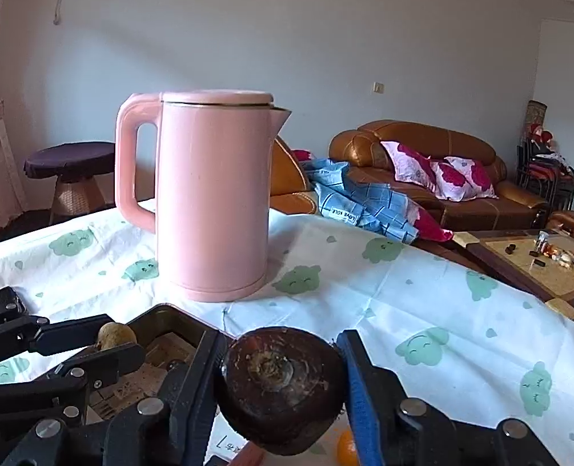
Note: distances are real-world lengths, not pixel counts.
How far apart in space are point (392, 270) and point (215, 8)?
238.3cm

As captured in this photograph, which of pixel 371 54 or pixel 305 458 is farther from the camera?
pixel 371 54

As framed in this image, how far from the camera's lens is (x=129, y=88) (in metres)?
2.07

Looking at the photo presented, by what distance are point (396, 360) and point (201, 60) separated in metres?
2.38

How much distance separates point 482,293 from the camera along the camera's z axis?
0.36 meters

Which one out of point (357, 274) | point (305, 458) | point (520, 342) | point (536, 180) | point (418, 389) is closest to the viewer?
point (305, 458)

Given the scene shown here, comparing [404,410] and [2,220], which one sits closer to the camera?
[404,410]

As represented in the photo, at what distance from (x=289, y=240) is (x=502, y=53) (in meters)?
4.13

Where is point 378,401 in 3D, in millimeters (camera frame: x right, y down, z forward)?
(23, 42, 78)

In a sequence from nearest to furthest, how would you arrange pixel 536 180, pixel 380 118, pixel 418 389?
1. pixel 418 389
2. pixel 380 118
3. pixel 536 180

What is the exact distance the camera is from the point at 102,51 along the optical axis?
1885mm

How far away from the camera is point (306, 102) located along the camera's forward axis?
8.467 feet

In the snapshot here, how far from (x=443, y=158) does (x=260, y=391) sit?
10.137ft

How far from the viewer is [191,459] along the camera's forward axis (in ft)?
0.21

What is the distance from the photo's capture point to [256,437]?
87 mm

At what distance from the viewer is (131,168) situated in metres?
0.39

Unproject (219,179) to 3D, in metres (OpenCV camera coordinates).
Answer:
(-0.067, -0.053, 0.342)

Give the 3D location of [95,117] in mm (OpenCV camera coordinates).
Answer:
(-1295, -804, 2046)

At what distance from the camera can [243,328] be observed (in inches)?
13.81

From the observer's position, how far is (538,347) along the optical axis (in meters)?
0.30

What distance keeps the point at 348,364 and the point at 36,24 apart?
268.0 cm

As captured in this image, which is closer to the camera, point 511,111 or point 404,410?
point 404,410

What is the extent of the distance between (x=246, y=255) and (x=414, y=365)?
0.718 ft
